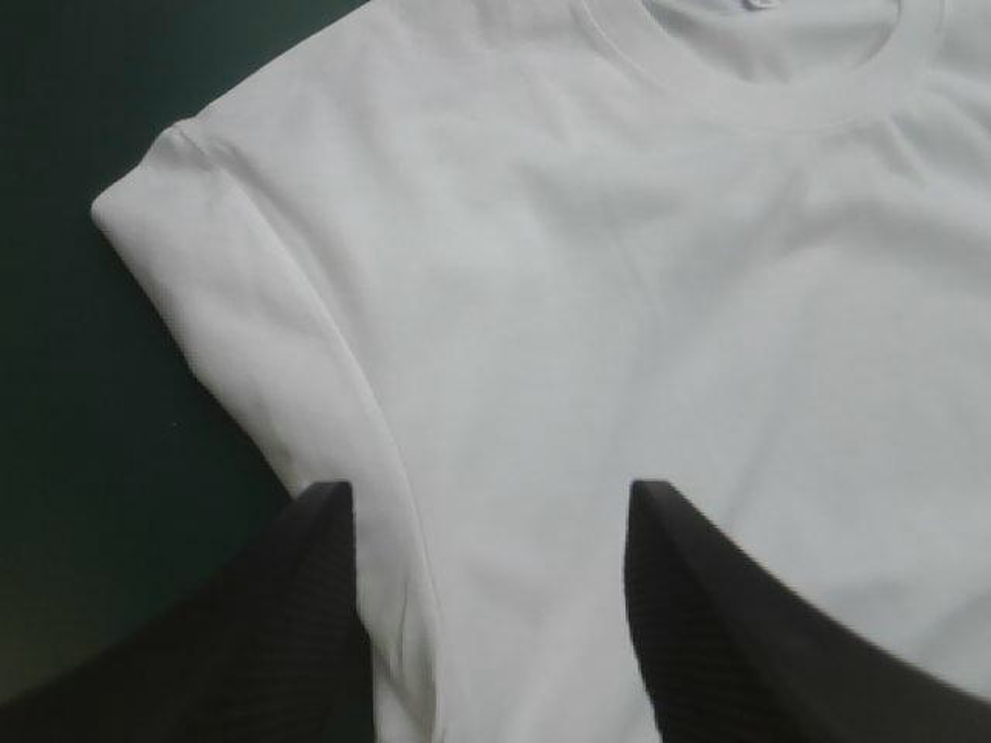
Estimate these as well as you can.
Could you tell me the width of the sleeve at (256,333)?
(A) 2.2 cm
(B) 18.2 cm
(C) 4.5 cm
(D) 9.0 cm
C
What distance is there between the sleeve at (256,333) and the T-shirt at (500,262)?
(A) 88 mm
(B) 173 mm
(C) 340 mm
A
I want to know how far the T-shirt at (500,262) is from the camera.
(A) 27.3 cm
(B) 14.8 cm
A
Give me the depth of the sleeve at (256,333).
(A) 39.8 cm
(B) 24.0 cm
B
